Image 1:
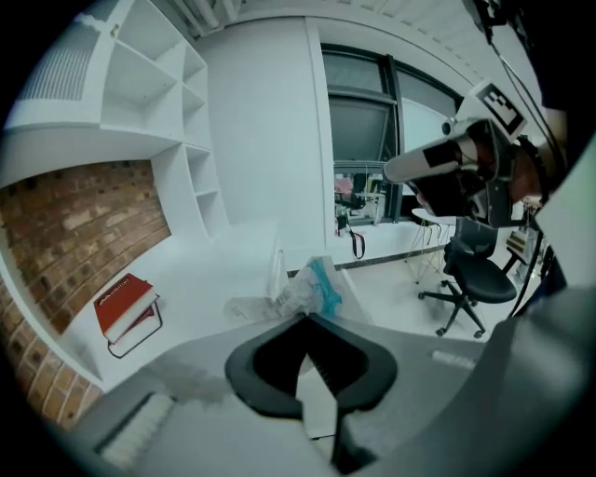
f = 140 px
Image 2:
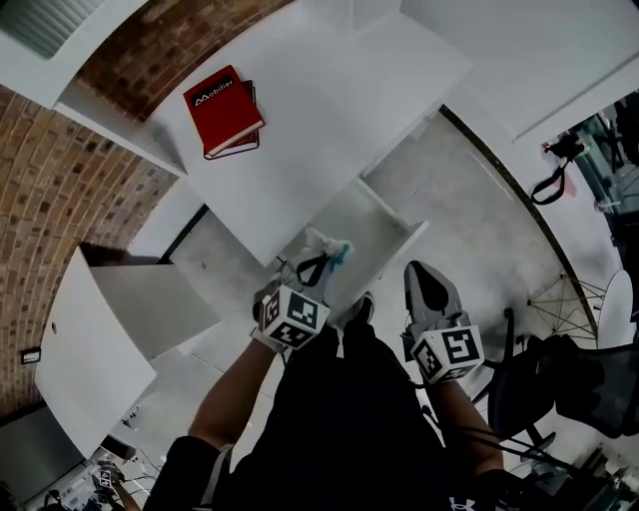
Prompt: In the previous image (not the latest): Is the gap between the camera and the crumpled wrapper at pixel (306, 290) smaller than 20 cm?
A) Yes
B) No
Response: A

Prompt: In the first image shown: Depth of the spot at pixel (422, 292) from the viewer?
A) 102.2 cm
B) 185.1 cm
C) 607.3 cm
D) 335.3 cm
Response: A

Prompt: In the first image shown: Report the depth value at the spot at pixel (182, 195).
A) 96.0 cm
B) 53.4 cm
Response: B

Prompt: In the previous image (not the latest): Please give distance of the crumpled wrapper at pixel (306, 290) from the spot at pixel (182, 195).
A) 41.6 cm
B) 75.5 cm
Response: B

